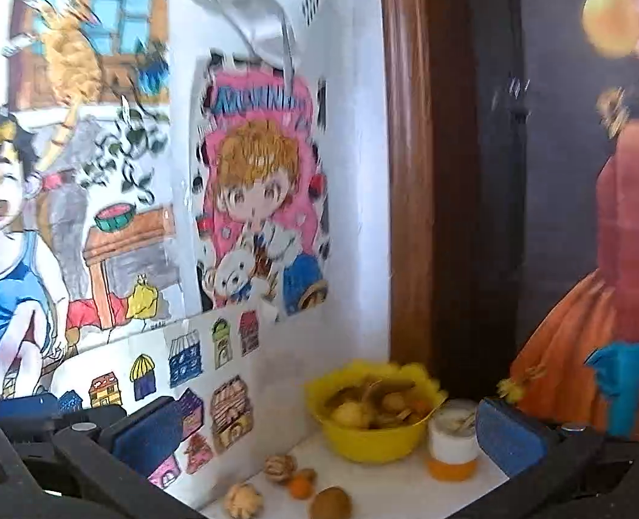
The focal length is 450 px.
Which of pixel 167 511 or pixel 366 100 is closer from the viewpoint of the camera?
pixel 167 511

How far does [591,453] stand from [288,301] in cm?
61.4

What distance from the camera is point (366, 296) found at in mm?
814

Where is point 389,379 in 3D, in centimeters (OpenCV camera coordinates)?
(11.7, 19.9, 73.5)

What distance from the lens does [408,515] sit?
21.72 inches

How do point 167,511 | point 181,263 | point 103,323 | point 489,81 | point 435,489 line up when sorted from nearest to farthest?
1. point 167,511
2. point 103,323
3. point 181,263
4. point 435,489
5. point 489,81

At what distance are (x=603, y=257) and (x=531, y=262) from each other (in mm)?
147

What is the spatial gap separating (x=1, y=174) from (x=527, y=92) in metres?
0.828

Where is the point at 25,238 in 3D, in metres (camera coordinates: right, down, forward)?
(-0.278, -0.024, 0.366)

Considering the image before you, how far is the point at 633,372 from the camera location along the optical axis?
0.727 m

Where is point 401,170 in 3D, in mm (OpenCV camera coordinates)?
(129, -142, 709)

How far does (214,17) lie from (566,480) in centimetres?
57.2

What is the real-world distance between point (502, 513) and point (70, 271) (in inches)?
17.78

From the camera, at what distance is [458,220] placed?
31.45 inches

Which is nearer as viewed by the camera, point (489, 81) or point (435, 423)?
point (435, 423)

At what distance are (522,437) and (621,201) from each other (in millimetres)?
796

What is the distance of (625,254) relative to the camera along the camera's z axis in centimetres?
70.6

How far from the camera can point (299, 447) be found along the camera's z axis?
71.7cm

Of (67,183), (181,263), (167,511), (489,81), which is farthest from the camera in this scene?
(489,81)

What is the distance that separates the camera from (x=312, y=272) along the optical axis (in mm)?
712

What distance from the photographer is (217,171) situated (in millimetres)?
546

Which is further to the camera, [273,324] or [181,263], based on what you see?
[273,324]

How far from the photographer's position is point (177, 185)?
1.648 feet
